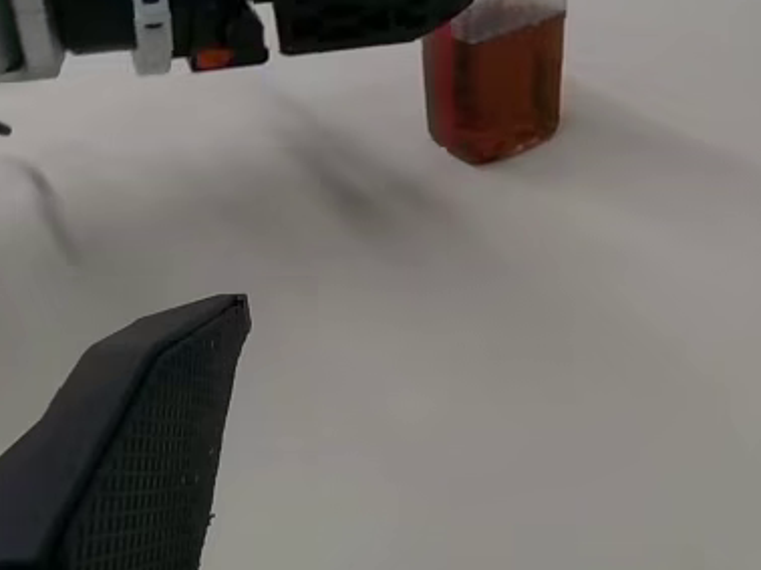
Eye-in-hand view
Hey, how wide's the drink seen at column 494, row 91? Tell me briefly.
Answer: 5.8 cm or so.
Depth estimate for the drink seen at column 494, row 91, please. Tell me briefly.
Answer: The camera is 33.1 cm from the drink seen at column 494, row 91.
